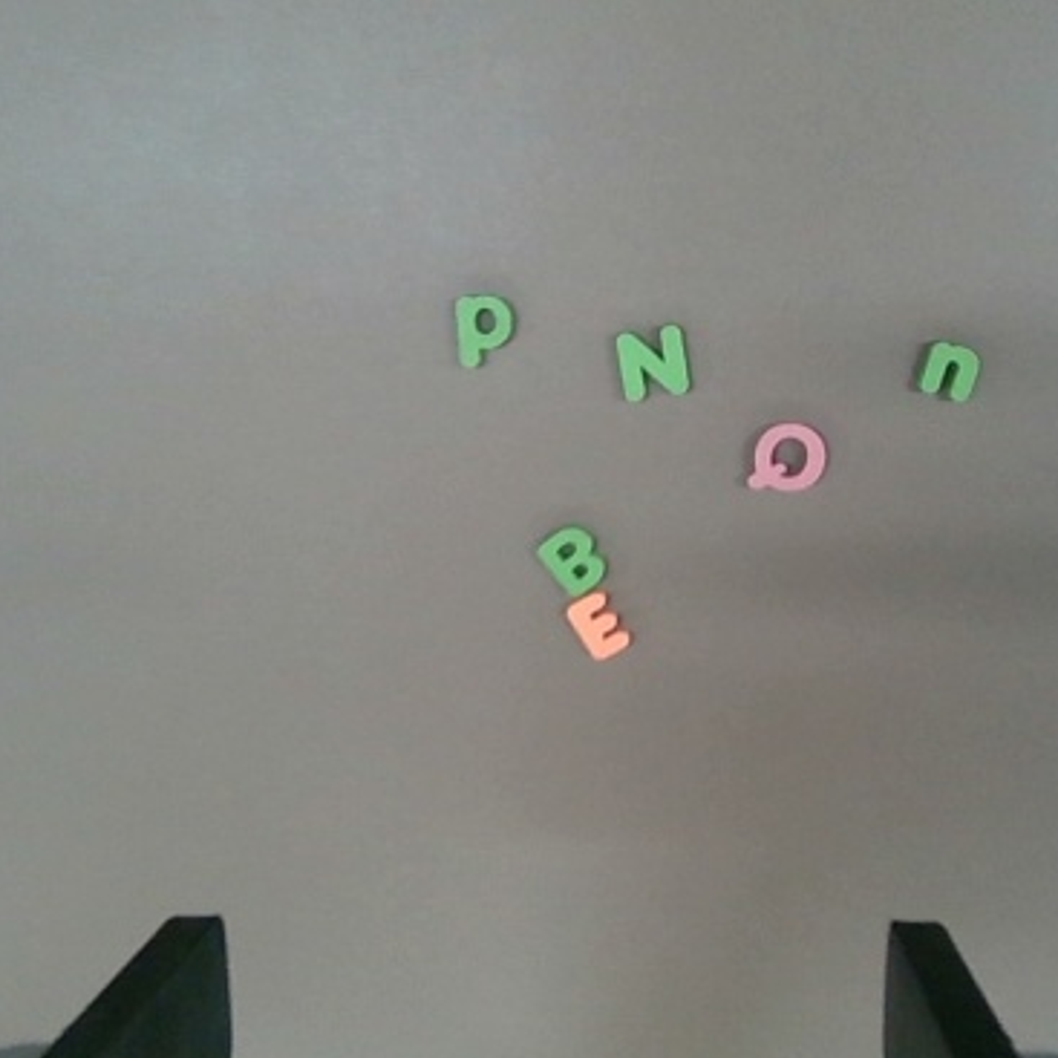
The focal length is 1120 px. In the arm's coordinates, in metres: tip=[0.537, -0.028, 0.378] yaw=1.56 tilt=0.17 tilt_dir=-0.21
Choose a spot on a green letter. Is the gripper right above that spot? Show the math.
Green letter: pixel (638, 361)
Spot straight below the gripper: (631, 491)
Offset right in the image: about 0.004 m
Offset up in the image: about 0.062 m
Image right, in the arm's axes = (cos(yaw), sin(yaw)) = (cos(1.56), sin(1.56)) = (0.011, 1.000)
Image up, in the arm's axes = (-sin(yaw), cos(yaw)) = (-1.000, 0.011)
Move = offset right * image right + offset up * image up = 0.004 * (0.011, 1.000) + 0.062 * (-1.000, 0.011) = (-0.062, 0.005) m
New position = tip + move = (0.537, -0.028) + (-0.062, 0.005) = (0.475, -0.023) m
Distance to move = sqrt((-0.062)^2 + 0.005^2) = 0.062 m
Lined up (within 0.02 m)? 0.062 >= 0.02, so no
